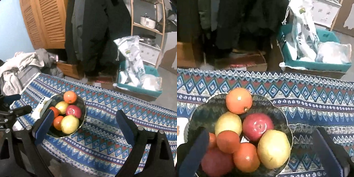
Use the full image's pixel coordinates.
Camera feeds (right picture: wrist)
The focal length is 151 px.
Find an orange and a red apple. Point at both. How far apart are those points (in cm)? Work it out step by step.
Orange: at (238, 100), depth ≈ 33.6 cm
Red apple: at (258, 127), depth ≈ 32.1 cm
Gap in the image plane ≈ 7.1 cm
Depth gap = 33.6 - 32.1 = 1.5 cm
Straight-line distance = √(gap in the image plane² + depth gap²) = √(7.1² + 1.5²) = 7.3 cm
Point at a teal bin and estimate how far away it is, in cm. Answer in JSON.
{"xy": [312, 64], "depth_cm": 60.8}
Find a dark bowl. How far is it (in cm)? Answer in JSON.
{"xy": [280, 116], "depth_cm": 36.0}
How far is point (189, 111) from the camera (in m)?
0.381
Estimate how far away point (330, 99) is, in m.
0.476
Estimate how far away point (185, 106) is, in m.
0.386
